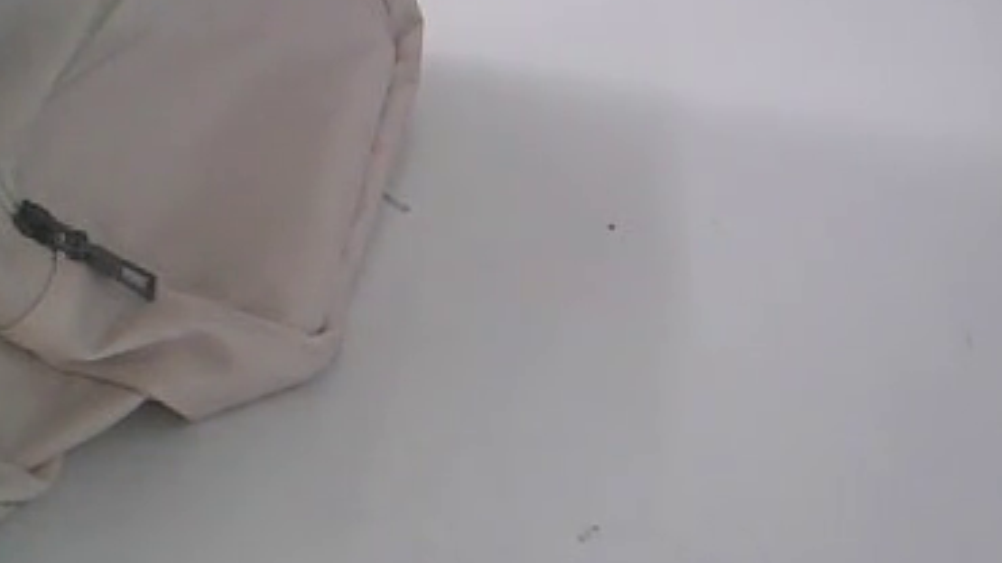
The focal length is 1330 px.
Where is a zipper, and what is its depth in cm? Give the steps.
Location: (33, 220)
Edge pixels: (17, 212), (154, 294)
Span in the image = √((154 − 17)² + (294 − 212)²) = 160 px
Physical span ≈ 4.2 cm
Depth = focal length × physical span ÷ span in the image = 1330 × 4.2 ÷ 160 = 34.9 cm
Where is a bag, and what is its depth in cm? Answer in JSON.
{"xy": [17, 77], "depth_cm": 27.7}
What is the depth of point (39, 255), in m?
0.338
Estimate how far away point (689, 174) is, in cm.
52.4
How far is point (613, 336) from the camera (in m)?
0.434
